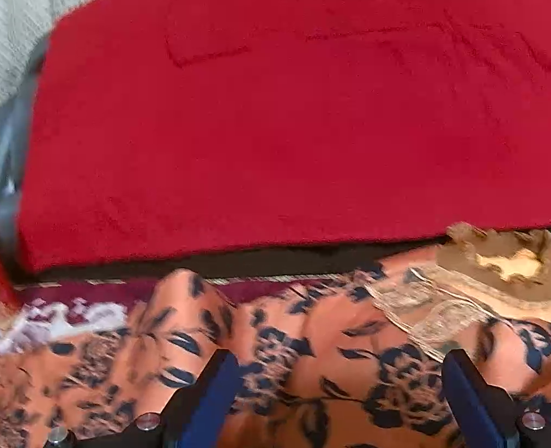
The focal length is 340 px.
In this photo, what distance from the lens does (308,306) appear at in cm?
24.4

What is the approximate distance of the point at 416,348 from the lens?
18.3 centimetres

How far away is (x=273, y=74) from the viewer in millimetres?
335

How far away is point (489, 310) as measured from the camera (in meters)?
0.190

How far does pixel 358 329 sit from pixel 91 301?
26.9 cm

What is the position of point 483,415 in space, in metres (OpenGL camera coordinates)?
(0.048, -0.045, -0.058)

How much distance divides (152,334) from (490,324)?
22.0 cm

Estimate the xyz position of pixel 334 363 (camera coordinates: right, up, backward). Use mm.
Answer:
(35, -87, -192)

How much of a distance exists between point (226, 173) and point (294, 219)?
86 mm

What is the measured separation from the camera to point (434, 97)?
29.6cm

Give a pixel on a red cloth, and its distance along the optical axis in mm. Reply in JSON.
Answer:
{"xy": [350, 99], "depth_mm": 315}

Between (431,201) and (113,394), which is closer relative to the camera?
(113,394)

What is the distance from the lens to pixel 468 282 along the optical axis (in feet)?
0.721

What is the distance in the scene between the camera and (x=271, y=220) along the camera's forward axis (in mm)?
328

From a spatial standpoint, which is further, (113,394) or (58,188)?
(58,188)

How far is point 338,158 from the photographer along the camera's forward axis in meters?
0.316

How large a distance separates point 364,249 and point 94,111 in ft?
1.302

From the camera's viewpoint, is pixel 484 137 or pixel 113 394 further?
pixel 484 137
